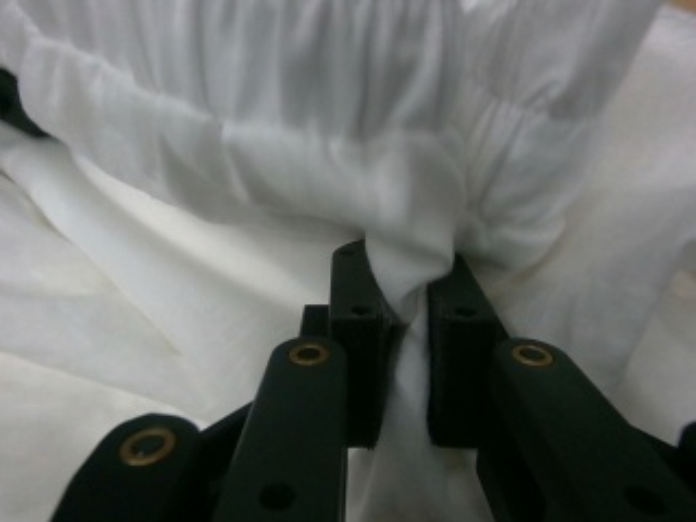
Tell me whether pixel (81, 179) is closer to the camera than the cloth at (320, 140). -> No
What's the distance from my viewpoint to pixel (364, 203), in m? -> Roughly 0.095 m.
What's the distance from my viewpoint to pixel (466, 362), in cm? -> It's roughly 7.8 cm from the lens.
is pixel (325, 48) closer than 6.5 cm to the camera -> No
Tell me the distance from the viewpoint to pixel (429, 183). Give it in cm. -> Somewhere near 9.2 cm.
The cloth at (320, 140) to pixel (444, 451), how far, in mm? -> roughly 63 mm
